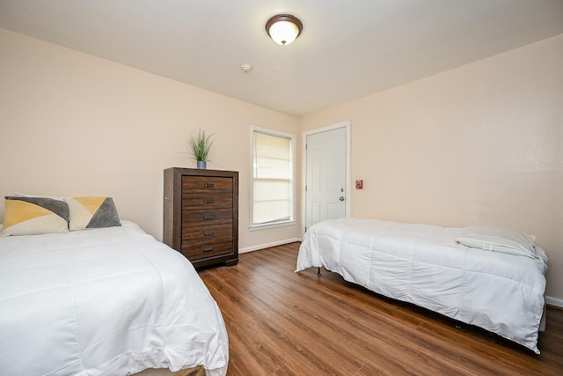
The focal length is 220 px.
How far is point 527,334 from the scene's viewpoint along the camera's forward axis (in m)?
1.41

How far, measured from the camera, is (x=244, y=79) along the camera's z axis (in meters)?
2.94

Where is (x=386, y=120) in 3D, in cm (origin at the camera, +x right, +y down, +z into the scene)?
(153, -99, 324)

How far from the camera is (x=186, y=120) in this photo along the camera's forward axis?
10.1 ft

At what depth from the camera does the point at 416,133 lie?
2955mm

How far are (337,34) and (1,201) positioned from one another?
343cm

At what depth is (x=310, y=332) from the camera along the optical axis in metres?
1.65

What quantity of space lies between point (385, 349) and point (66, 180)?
10.6 ft

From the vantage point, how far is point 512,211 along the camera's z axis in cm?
228

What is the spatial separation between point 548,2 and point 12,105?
15.1 feet

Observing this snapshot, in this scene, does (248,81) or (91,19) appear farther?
(248,81)

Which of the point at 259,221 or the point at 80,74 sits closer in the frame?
the point at 80,74

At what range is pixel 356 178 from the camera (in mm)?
3582

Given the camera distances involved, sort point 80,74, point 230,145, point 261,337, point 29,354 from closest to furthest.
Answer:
point 29,354 → point 261,337 → point 80,74 → point 230,145

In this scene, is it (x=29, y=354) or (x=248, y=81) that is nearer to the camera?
(x=29, y=354)

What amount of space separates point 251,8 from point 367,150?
96.7 inches

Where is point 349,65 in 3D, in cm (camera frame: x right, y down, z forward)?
(79, -142, 259)

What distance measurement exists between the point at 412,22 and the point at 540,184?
1969 millimetres

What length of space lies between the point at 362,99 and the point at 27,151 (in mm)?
4091

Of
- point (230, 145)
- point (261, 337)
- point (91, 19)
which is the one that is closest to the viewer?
point (261, 337)

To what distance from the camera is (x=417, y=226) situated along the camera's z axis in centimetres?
254

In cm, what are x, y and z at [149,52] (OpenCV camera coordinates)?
(-139, -144, 236)

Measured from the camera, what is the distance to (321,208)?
4.09 meters
